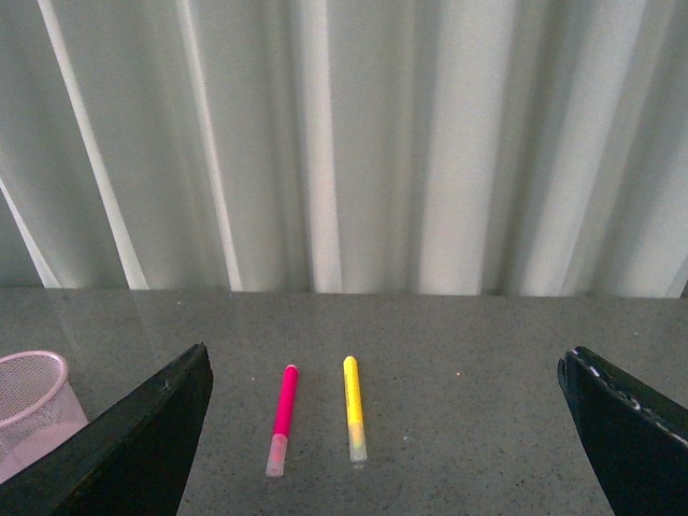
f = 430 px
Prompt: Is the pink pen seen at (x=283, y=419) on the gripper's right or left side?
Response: left

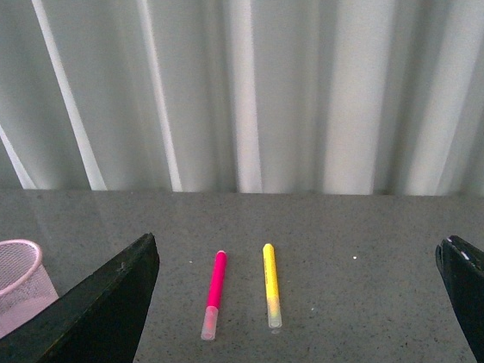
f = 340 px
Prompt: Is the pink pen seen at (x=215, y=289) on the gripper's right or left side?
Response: left

